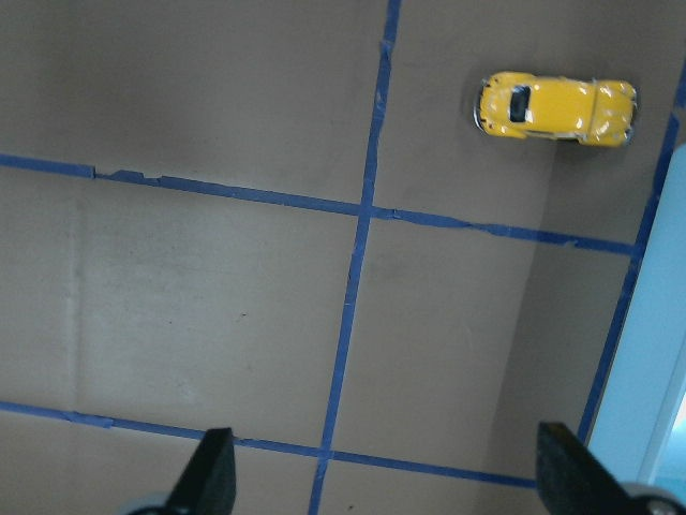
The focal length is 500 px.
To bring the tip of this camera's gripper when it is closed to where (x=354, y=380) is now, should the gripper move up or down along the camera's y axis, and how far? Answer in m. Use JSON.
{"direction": "down", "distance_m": 0.056}

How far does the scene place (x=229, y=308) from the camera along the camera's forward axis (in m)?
0.449

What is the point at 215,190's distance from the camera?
42.3cm

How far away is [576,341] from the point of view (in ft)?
1.466

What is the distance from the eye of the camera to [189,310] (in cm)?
45.0

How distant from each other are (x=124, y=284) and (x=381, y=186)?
244 millimetres

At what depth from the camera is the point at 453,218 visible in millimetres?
423

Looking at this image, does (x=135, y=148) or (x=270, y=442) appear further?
(x=270, y=442)

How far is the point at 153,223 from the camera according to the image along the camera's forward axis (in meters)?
0.432

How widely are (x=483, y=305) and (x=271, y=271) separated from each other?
0.622 feet

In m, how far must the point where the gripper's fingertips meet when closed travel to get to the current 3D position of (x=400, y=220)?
0.282

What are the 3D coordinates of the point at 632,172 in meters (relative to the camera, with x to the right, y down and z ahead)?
(0.238, -0.071, 0.411)

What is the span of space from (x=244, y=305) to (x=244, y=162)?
0.126 meters

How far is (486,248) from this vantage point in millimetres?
429

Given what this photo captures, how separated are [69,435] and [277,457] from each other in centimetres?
20.5

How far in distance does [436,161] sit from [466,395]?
0.710ft

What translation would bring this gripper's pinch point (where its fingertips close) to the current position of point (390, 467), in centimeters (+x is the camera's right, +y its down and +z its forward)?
(3.2, 14.6, 32.4)

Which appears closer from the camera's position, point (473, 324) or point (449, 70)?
point (449, 70)

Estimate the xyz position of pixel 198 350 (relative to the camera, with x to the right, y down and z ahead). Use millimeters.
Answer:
(-135, 85, 460)

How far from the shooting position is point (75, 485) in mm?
500

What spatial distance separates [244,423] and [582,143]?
1.259ft

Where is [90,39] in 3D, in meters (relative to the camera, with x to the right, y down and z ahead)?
(-0.203, -0.174, 0.396)

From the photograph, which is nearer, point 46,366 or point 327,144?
point 327,144

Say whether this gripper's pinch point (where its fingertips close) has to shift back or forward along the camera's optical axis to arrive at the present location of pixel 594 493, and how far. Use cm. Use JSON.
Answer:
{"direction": "back", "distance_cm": 5.0}

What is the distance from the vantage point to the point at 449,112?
40.4 cm
